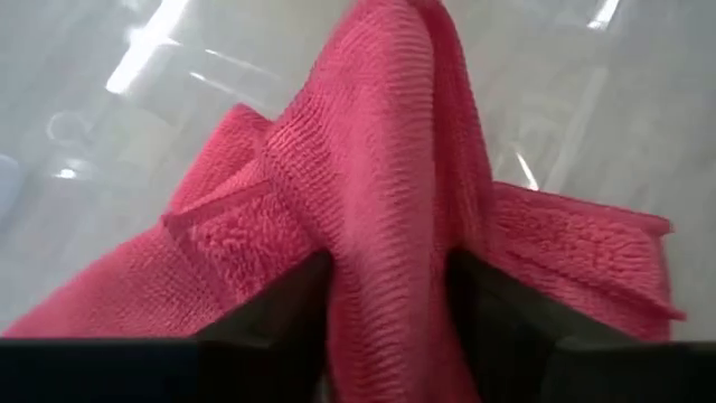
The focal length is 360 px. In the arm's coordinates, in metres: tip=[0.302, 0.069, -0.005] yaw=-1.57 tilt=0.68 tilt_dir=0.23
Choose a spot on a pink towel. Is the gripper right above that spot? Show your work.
Pink towel: at (380, 213)
Going straight down, the gripper lands at: (394, 268)
Offset right in the image: about 0.001 m
Offset up in the image: about 0.008 m
Image right, in the arm's axes = (cos(yaw), sin(yaw)) = (cos(-1.57), sin(-1.57)) = (0.001, -1.000)
Image up, in the arm's axes = (-sin(yaw), cos(yaw)) = (1.000, 0.001)
Move = offset right * image right + offset up * image up = 0.001 * (0.001, -1.000) + 0.008 * (1.000, 0.001) = (0.008, -0.001) m
New position = tip + move = (0.302, 0.069) + (0.008, -0.001) = (0.310, 0.068) m
Distance to move = sqrt(0.008^2 + (-0.001)^2) = 0.008 m
Lined up (within 0.02 m)? 0.008 < 0.02, so yes
